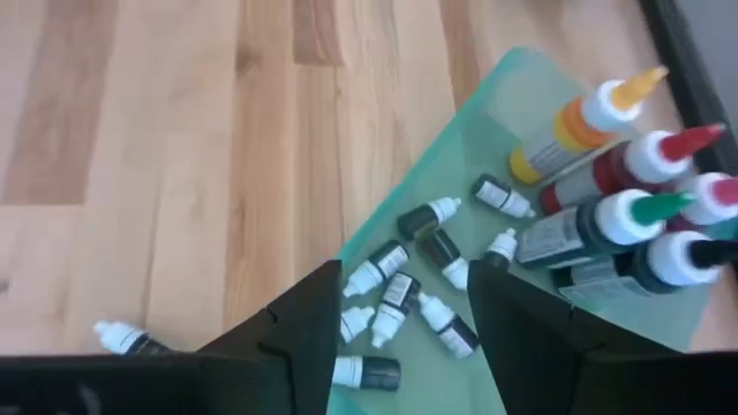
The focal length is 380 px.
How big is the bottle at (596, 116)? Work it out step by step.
Real size ≈ 11.0 cm
Opposite edges: (511, 167), (661, 79)
Size in pixels = √((661 - 511)² + (167 - 79)²) = 174 px
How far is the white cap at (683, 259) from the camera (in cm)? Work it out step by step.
Real size ≈ 2.7 cm
Opposite edges: (680, 232), (687, 285)
Size in pixels = √((687 - 680)² + (285 - 232)²) = 53 px
Distance from the camera = focal length × real size / size in pixels = 380 × 2.7 / 53 = 19.4 cm
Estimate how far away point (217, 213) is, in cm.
25.0
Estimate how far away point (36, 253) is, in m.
0.223
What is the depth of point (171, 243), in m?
0.239
